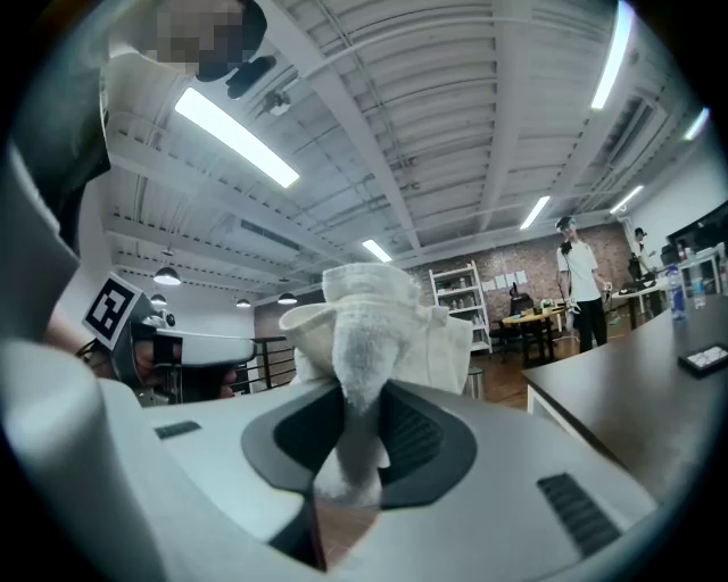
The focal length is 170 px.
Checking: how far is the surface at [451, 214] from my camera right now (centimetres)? 331.5 cm, roughly.
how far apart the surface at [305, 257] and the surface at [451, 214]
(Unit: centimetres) The distance is about 369.1 cm.
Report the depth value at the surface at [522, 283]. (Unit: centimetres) That's 332.1 cm.
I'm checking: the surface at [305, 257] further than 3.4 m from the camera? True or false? True
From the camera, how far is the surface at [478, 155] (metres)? I'd estimate 1.800 m.
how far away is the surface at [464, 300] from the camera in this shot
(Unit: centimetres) It's 377.6 cm away.
